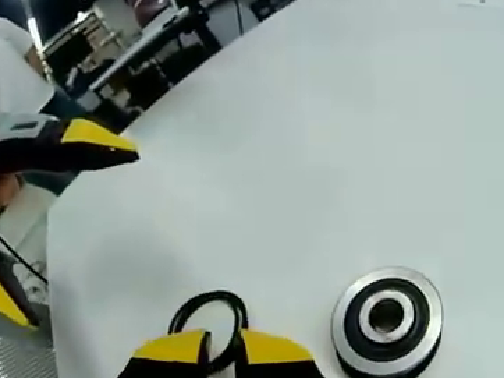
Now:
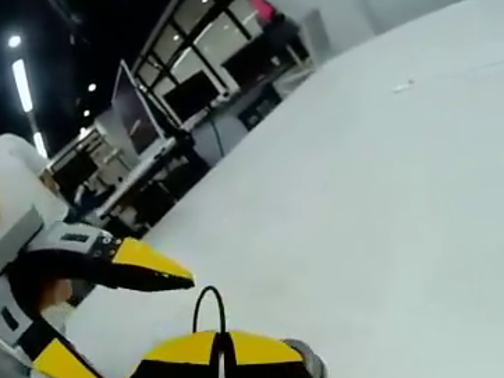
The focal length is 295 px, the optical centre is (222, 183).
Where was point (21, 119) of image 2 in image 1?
[15, 4]
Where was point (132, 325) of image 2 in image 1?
[126, 223]
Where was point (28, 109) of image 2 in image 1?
out of view
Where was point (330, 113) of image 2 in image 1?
[379, 7]
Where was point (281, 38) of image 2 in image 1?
out of view
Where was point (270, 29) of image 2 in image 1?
out of view
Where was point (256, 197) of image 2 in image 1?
[293, 76]
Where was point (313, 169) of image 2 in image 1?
[371, 56]
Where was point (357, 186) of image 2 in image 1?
[437, 84]
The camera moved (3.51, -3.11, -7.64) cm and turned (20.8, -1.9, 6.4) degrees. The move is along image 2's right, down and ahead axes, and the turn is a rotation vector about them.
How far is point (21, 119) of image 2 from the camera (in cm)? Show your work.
Match in image 1: (15, 4)
Lens distortion: too large to triangulate
Estimated depth ≈ 322.9 cm
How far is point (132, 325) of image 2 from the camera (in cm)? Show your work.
Match in image 1: (126, 223)
Lens distortion: too large to triangulate
Estimated depth ≈ 31.4 cm
